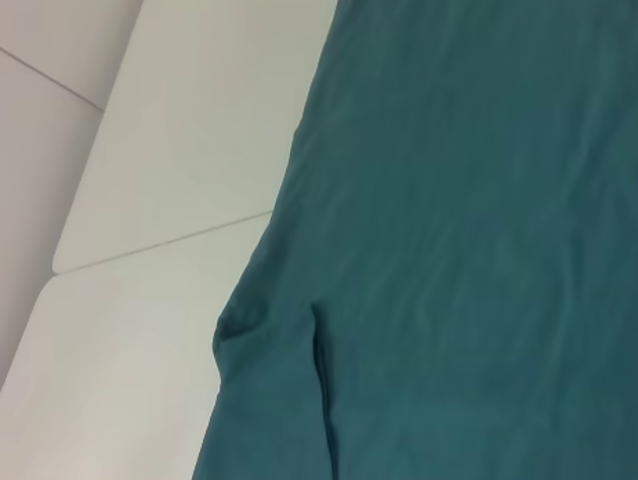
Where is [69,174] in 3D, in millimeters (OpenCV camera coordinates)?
(-283, -73, 983)

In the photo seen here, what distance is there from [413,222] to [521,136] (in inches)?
3.20

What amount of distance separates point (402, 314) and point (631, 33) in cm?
19.2

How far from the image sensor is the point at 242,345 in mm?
566

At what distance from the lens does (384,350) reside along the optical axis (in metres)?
0.469

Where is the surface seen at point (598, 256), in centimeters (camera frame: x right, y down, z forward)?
(13.1, 0.8, 38.7)

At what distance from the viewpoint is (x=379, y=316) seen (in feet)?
1.590

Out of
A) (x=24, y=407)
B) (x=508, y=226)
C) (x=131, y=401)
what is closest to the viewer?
(x=508, y=226)

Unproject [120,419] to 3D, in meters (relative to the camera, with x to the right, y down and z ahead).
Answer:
(-0.155, 0.141, 0.663)

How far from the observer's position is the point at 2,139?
94.2 centimetres

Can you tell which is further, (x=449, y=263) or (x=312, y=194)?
(x=312, y=194)

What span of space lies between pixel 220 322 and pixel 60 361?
27.6 cm

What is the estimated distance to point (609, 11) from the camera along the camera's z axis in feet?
1.490

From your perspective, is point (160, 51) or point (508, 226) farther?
point (160, 51)

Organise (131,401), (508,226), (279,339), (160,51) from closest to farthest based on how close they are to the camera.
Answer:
(508,226) → (279,339) → (131,401) → (160,51)

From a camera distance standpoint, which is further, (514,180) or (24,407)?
(24,407)

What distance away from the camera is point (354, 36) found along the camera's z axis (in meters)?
0.645

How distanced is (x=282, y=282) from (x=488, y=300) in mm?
184

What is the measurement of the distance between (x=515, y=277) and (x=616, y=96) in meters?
0.105

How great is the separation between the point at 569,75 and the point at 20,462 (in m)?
0.586

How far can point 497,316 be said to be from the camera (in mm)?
417

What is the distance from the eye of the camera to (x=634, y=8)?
0.441 metres

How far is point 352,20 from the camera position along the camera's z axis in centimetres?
65.9
